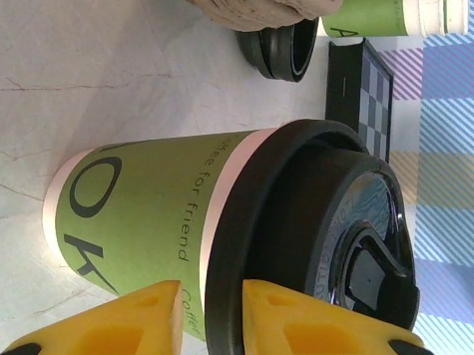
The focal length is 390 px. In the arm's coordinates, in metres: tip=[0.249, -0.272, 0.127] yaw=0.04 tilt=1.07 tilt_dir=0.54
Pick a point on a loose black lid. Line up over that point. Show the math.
Loose black lid: at (284, 52)
Spot straight below the gripper: (212, 301)
Gap right in the picture ≈ 0.184 m
Gap up in the picture ≈ 0.103 m
Picture right, in the arm's axes = (cos(yaw), sin(yaw)) = (cos(0.04), sin(0.04)) = (0.999, 0.040)
Picture up, in the arm's axes = (-sin(yaw), cos(yaw)) = (-0.040, 0.999)
Move = gap right × picture right + gap up × picture up = 0.184 × (0.999, 0.040) + 0.103 × (-0.040, 0.999) = (0.180, 0.110) m
New position = tip + move = (0.249, -0.272) + (0.180, 0.110) = (0.429, -0.162) m
Length of the move = √(0.180² + 0.110²) = 0.211 m
Lined up before moving (within 0.02 m)? 0.211 ≥ 0.02, so no
